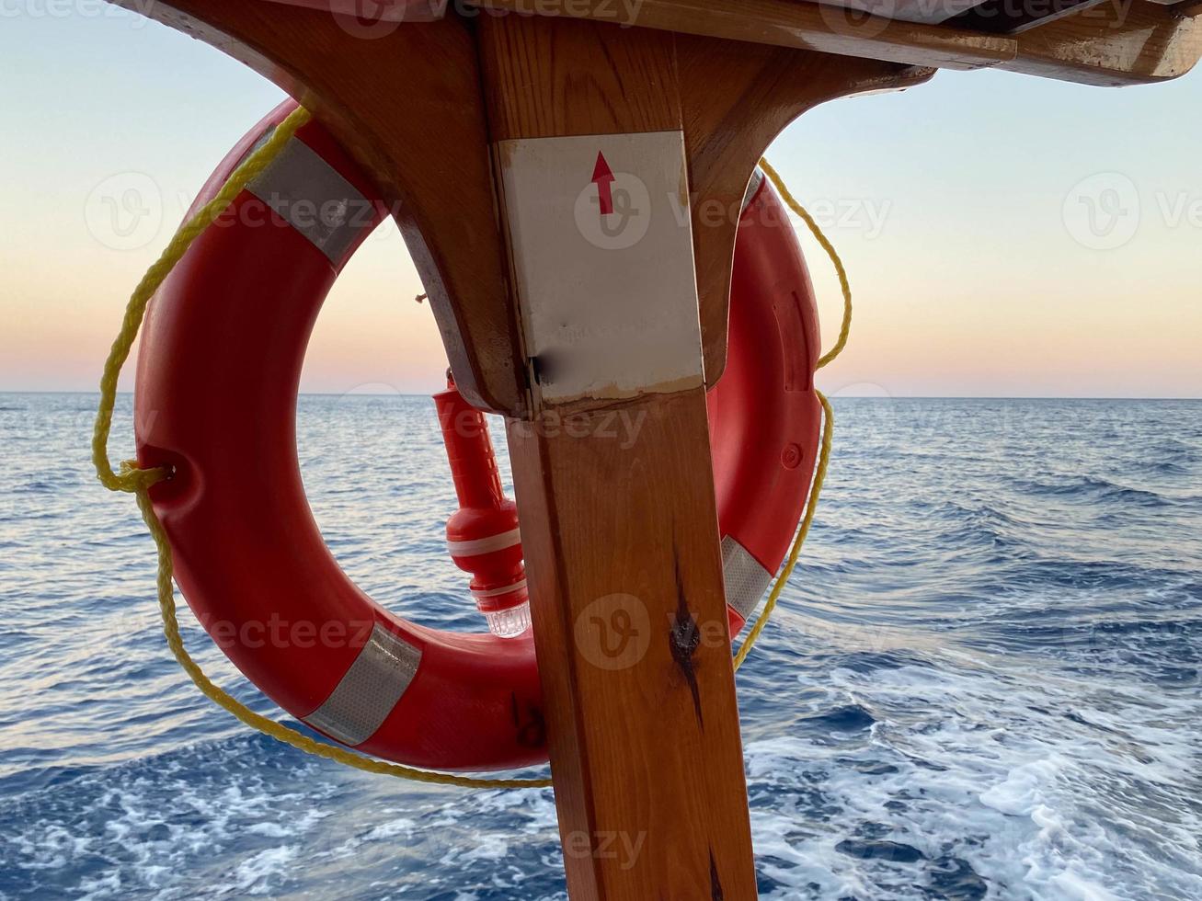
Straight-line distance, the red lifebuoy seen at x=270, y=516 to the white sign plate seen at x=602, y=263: 48.0 centimeters.
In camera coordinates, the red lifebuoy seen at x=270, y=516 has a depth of 122.7 centimeters.
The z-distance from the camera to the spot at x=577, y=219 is 97.6 centimeters.
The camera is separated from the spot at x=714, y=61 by 104.9 centimeters.
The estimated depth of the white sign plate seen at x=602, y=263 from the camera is 99.0 centimeters.
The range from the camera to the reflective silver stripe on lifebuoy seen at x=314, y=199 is 119.3 centimeters.
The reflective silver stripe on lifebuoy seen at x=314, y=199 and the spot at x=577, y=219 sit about 35.5 centimeters from each other.
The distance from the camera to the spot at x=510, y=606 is 159.7 centimeters.
